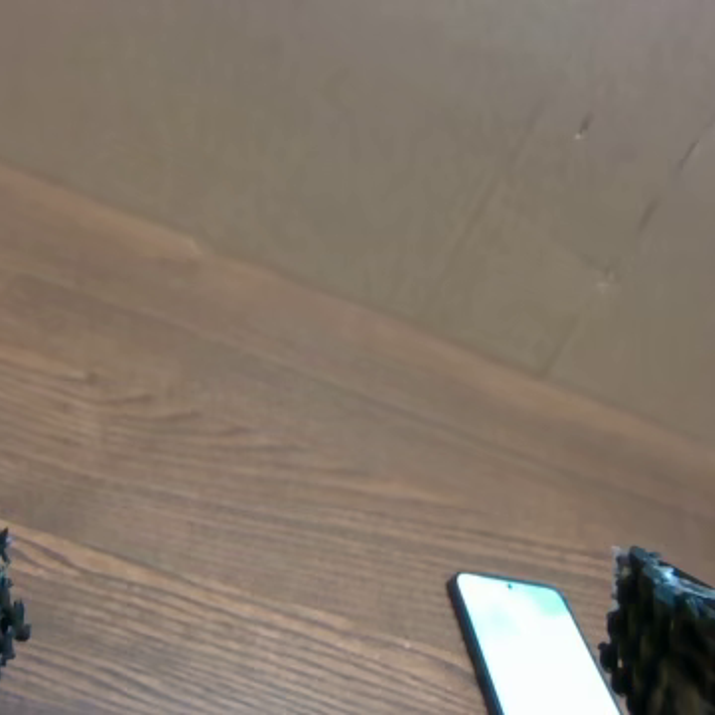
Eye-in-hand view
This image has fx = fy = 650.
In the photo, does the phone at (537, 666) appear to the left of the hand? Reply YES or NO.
NO.
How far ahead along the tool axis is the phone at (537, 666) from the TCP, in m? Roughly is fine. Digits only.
0.15
